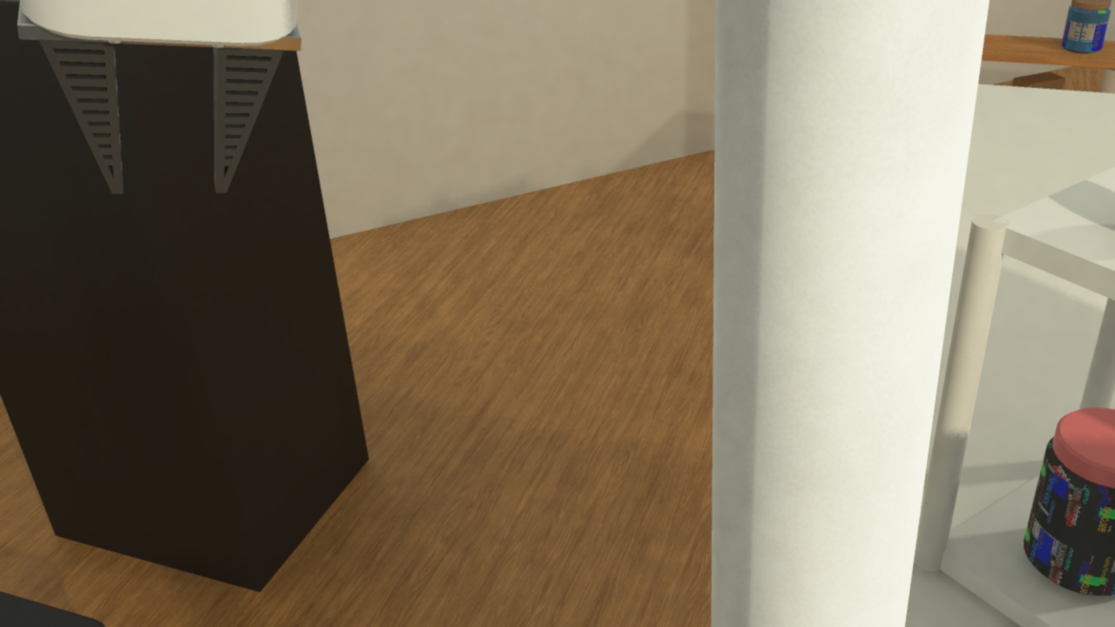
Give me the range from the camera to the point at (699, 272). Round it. 296 cm.
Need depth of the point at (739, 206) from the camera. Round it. 20 cm.
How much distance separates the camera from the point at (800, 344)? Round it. Depth: 20 cm.
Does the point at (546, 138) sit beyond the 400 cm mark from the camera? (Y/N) N
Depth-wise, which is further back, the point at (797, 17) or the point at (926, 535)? Probably the point at (926, 535).
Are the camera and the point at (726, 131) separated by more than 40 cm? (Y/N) N
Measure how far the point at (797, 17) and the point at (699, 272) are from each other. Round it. Approximately 281 cm.
